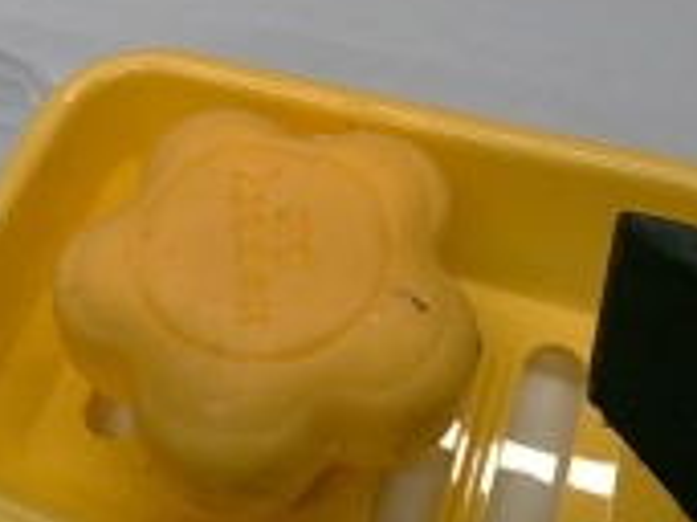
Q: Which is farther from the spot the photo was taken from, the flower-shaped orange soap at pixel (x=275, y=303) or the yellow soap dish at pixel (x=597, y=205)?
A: the yellow soap dish
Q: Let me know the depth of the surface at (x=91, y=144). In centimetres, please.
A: roughly 16.3 centimetres
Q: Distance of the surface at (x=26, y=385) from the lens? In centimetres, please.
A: roughly 15.2 centimetres
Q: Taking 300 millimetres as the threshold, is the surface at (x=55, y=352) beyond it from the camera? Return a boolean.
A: false
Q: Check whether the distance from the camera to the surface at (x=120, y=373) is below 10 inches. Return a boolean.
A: true
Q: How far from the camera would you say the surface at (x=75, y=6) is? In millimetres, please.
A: roughly 220 millimetres
